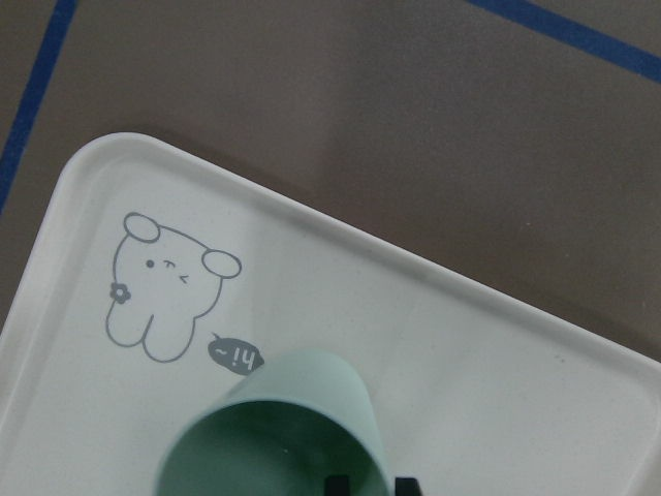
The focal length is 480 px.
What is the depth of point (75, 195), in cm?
22.0
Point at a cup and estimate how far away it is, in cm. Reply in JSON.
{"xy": [266, 448], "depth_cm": 21.7}
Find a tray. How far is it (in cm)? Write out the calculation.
Location: (176, 273)
Edge pixels: (9, 314), (547, 314)
Size in pixels = 547 - 9 = 538 px
Actual size: about 25.3 cm
Depth = focal length * actual size / size in pixels = 480 * 25.3 / 538 = 22.6 cm
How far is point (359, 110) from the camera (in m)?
0.217
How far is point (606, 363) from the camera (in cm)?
21.8
